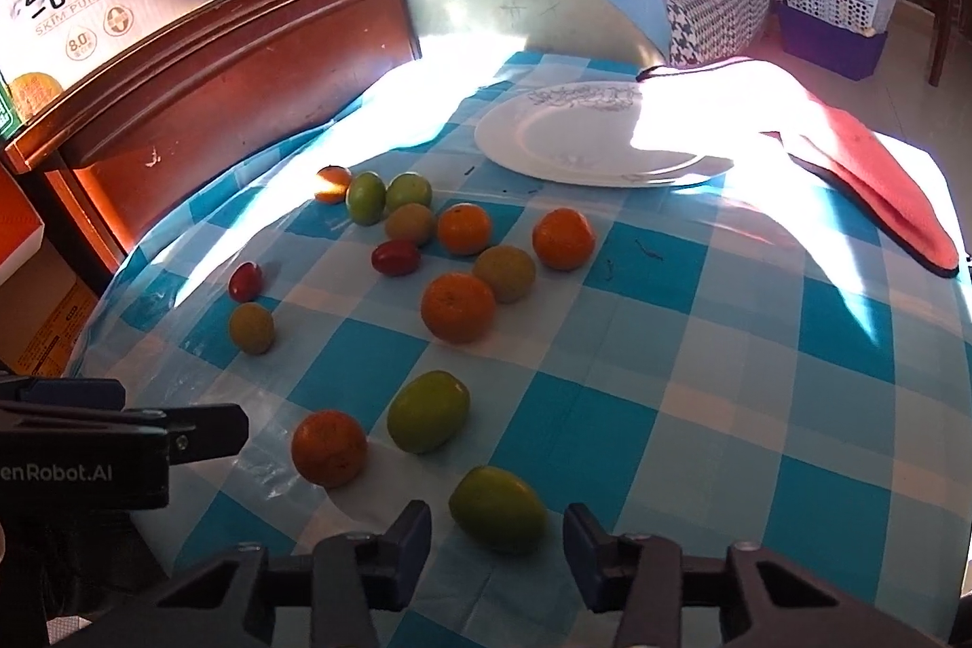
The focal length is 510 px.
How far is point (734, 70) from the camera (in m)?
0.36
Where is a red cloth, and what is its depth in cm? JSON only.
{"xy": [752, 95], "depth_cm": 33.6}
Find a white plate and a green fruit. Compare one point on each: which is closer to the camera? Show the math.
White plate: pixel (575, 135), depth: about 34.3 cm
Green fruit: pixel (427, 411), depth: about 19.5 cm
Depths: 19.5 < 34.3
Answer: green fruit
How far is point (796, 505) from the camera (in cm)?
17.1
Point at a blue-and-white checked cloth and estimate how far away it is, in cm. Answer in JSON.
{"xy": [752, 368], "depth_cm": 20.7}
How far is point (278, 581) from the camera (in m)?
0.08
